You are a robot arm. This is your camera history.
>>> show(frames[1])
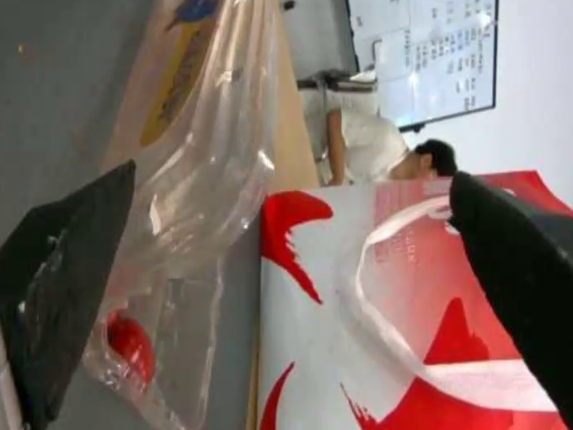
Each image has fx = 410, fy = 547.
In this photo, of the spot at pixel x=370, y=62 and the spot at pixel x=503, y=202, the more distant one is the spot at pixel x=370, y=62.
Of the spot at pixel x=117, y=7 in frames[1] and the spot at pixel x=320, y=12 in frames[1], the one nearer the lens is the spot at pixel x=117, y=7 in frames[1].
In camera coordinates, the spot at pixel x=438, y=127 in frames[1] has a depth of 3.2 m.
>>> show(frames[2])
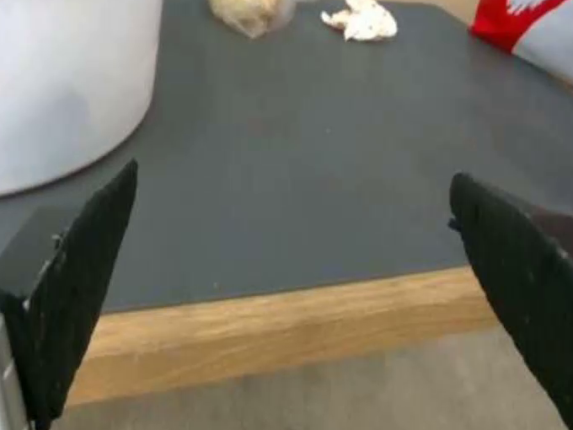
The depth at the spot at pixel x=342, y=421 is 1.1 m.
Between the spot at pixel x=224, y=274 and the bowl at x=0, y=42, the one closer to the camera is the bowl at x=0, y=42.
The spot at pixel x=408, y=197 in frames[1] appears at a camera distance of 0.4 m.
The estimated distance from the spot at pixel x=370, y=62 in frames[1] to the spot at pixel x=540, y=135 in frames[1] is 1.3 m.
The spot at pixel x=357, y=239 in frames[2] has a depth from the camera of 0.2 m.
